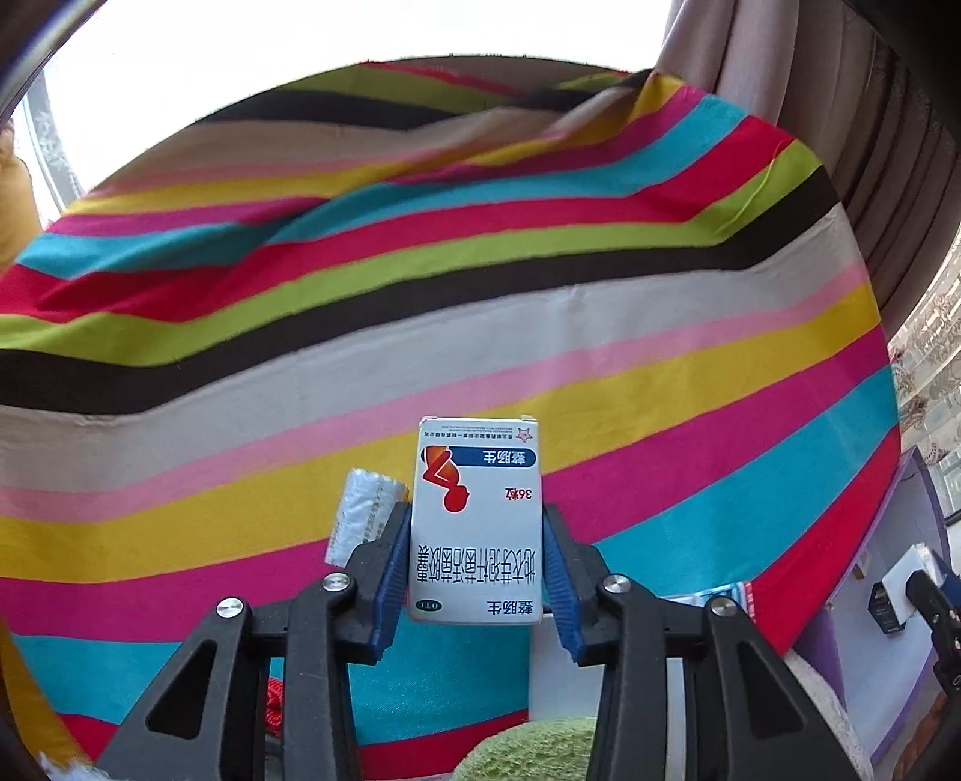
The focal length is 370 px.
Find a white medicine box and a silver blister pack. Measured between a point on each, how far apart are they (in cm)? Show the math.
White medicine box: pixel (474, 559), depth: about 10.3 cm
Silver blister pack: pixel (363, 516), depth: about 14.2 cm
Offset across the image: about 4.4 cm
Depth offset = 14.2 - 10.3 = 3.9 cm
Distance = sqrt(offset across the image^2 + depth offset^2) = sqrt(4.4^2 + 3.9^2) = 5.9 cm
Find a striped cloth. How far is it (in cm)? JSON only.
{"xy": [420, 313], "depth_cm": 23.3}
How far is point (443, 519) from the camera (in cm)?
10.7
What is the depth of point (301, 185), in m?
0.289
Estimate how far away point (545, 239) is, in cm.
28.3
